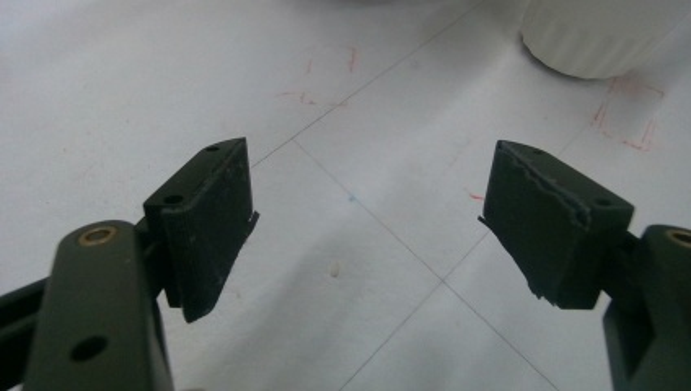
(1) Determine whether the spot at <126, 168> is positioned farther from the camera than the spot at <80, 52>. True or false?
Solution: false
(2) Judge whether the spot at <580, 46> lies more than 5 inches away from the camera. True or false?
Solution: true
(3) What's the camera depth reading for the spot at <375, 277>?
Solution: 5.4 inches
